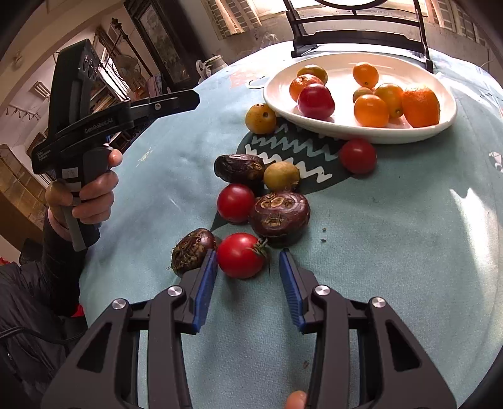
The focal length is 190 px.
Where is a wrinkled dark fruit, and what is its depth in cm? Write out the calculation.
Pixel: (239, 168)
Opposite edges: (213, 166), (263, 171)
Span in the image = sqrt((263 - 213)^2 + (171 - 166)^2) = 50 px
True span: about 4.2 cm
Depth = focal length * true span / span in the image = 190 * 4.2 / 50 = 16.0 cm
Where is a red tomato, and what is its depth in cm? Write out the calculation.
Pixel: (240, 254)
Opposite edges: (236, 233), (246, 278)
Span in the image = sqrt((246 - 236)^2 + (278 - 233)^2) = 46 px
True span: about 2.9 cm
Depth = focal length * true span / span in the image = 190 * 2.9 / 46 = 12.0 cm
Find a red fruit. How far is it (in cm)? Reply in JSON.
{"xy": [316, 100], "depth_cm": 16.0}
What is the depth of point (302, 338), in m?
0.089
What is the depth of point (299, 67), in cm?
25.2
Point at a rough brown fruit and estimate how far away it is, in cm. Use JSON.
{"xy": [193, 249], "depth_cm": 12.3}
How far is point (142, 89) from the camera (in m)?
2.058
